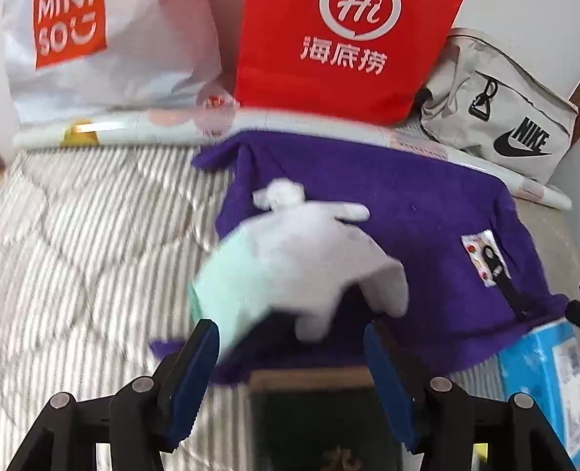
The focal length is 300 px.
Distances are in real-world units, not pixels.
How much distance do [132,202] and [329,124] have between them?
0.20 meters

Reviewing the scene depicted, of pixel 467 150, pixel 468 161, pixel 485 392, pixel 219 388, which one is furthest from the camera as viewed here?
pixel 467 150

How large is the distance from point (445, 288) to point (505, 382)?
117 millimetres

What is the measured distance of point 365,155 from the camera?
28.6cm

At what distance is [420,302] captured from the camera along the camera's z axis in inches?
9.17

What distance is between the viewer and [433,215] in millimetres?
294

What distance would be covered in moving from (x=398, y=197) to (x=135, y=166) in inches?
10.45

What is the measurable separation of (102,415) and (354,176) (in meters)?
0.28

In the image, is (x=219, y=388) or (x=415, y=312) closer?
(x=219, y=388)

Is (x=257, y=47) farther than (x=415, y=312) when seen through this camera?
Yes

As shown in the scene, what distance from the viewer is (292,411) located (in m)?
0.12

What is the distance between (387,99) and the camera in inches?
13.09

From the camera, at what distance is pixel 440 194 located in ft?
1.00

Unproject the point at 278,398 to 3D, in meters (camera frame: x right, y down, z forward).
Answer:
(-0.006, 0.075, 0.124)

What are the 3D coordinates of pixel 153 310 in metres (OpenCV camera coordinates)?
(-0.097, 0.052, 0.193)

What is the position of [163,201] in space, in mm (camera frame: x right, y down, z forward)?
(-109, -30, 243)

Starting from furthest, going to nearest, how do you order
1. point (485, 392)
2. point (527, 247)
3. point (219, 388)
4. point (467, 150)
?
point (467, 150)
point (527, 247)
point (485, 392)
point (219, 388)

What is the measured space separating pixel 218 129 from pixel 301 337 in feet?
0.65

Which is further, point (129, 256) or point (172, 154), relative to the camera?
point (172, 154)

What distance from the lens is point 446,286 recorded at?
0.25 metres

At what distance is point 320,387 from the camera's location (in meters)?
0.13

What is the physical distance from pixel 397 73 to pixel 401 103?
0.05 metres

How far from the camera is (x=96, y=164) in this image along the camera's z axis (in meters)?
0.25
